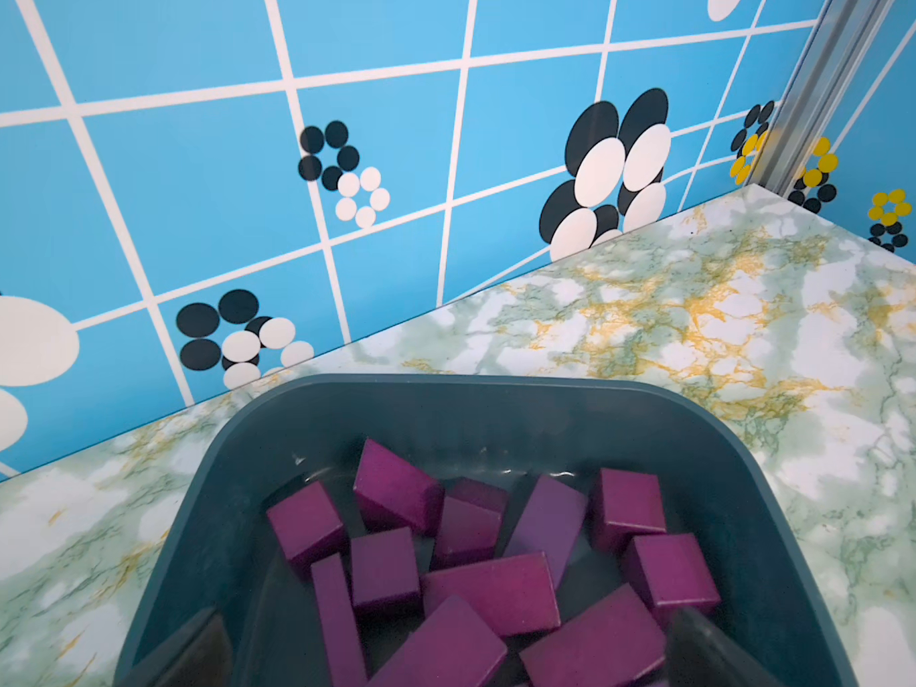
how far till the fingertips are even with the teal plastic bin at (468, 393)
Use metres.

0.138

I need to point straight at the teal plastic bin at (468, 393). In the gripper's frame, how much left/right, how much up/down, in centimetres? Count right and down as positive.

1.6, 2.2

